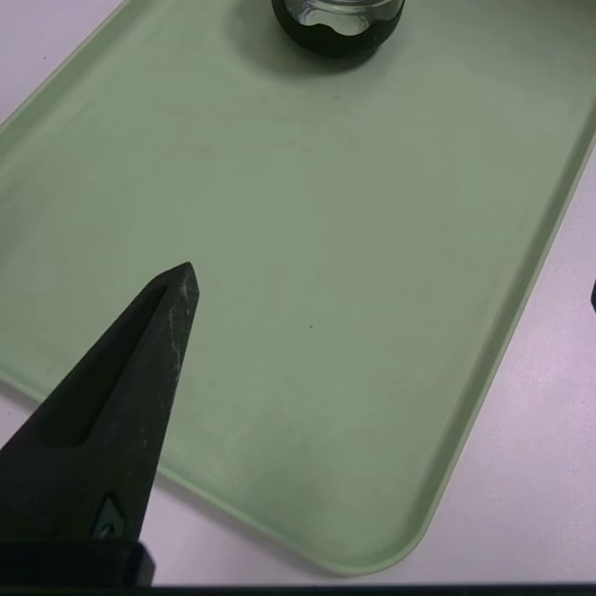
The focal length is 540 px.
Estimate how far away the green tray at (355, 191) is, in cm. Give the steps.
True span ≈ 27.2 cm
Edges: (35, 92), (521, 306)
Span in the image = sqrt((521 - 35)^2 + (306 - 92)^2) = 531 px
Depth = focal length * true span / span in the image = 540 * 27.2 / 531 = 27.7 cm
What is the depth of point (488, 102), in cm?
31.4
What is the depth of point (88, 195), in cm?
26.4
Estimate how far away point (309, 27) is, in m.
0.280
